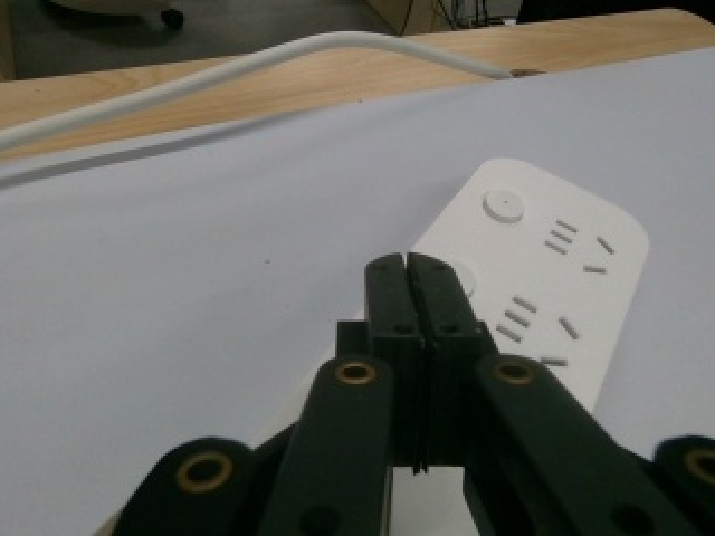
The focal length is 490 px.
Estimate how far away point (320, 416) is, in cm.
6.2
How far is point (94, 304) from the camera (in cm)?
16.4
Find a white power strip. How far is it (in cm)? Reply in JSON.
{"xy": [544, 249], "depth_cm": 16.2}
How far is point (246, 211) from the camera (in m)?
0.20
